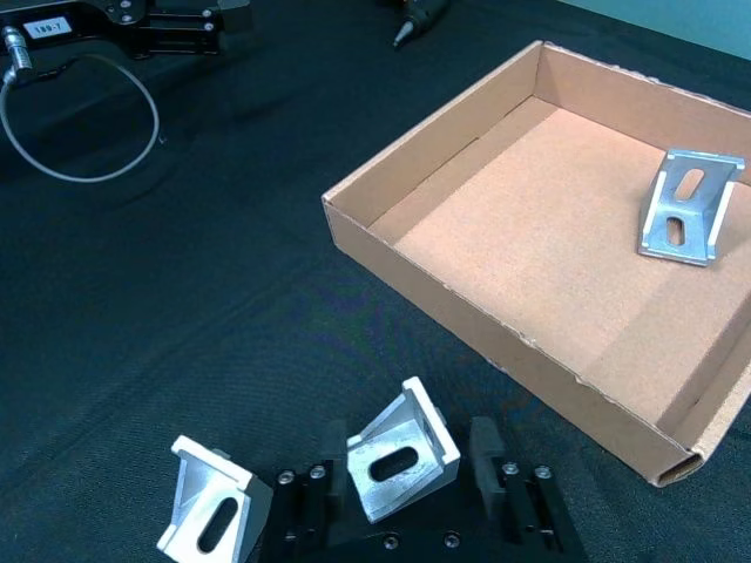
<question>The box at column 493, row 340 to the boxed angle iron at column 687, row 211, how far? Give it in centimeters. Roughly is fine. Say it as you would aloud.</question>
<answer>fifteen centimetres</answer>
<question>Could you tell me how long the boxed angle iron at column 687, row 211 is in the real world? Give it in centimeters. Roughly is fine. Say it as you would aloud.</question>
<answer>six centimetres</answer>
